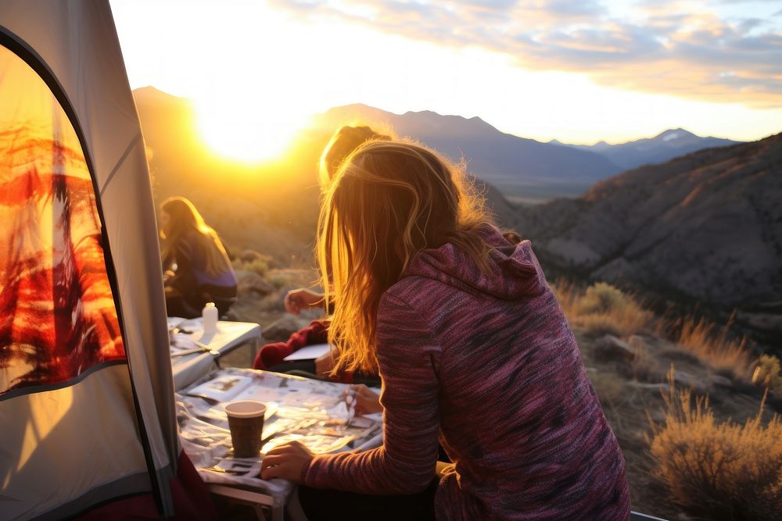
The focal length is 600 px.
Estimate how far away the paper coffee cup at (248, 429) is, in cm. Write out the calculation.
Opposite edges: (245, 400), (245, 458)
Actual size ≈ 16.5 cm
Size in the image = 458 - 400 = 58 px
Depth = focal length × actual size / size in the image = 600 × 16.5 / 58 = 170.7 cm
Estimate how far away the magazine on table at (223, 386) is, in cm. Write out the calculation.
Opposite edges: (186, 394), (252, 379)
Actual size ≈ 25.2 cm
Size in the image = √((252 - 186)² + (394 - 379)²) = 68 px
Depth = focal length × actual size / size in the image = 600 × 25.2 / 68 = 222.4 cm
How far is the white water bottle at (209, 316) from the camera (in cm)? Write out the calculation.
Opposite edges: (210, 302), (210, 334)
Actual size ≈ 17.2 cm
Size in the image = 334 - 302 = 32 px
Depth = focal length × actual size / size in the image = 600 × 17.2 / 32 = 322.5 cm
